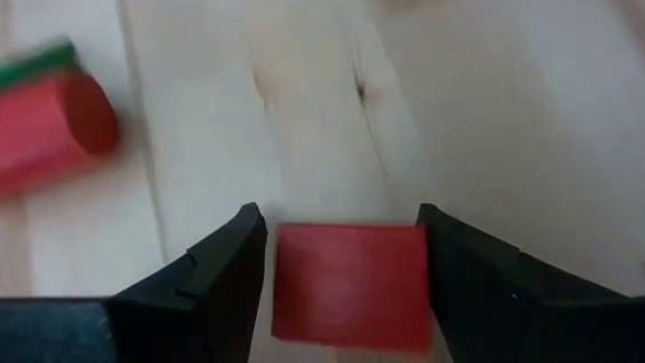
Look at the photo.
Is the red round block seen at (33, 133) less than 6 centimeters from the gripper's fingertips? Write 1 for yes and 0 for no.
0
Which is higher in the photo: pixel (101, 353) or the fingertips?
the fingertips
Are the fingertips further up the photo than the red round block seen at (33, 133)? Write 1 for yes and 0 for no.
0
